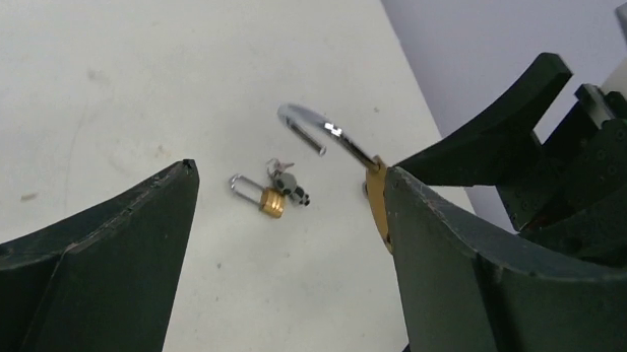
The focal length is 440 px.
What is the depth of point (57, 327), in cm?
6.9
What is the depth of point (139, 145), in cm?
43.1
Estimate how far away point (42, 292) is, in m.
0.065
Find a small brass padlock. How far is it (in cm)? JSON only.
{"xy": [271, 203], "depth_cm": 50.5}
